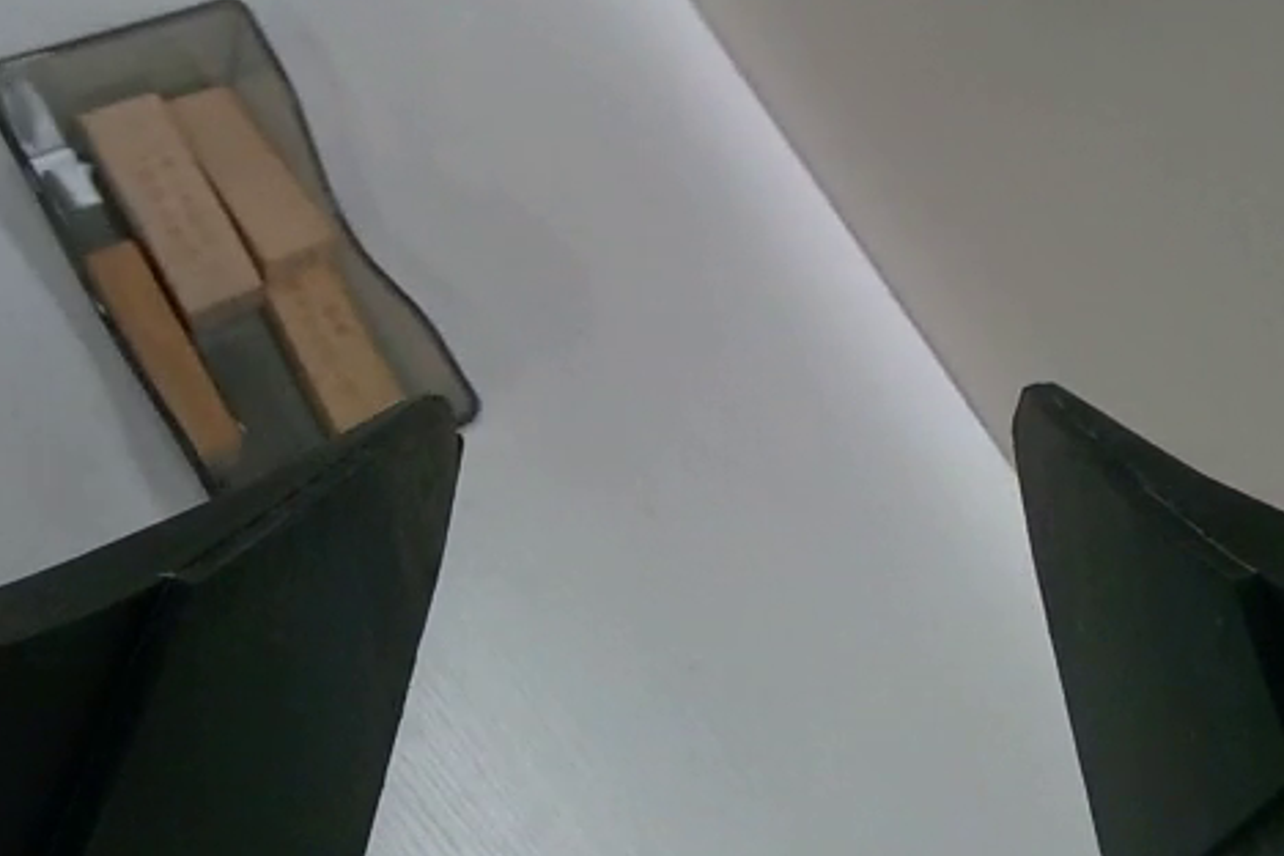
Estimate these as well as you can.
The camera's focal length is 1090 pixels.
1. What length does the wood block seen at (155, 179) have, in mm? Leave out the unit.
80
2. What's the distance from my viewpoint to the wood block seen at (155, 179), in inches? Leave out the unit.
13.9
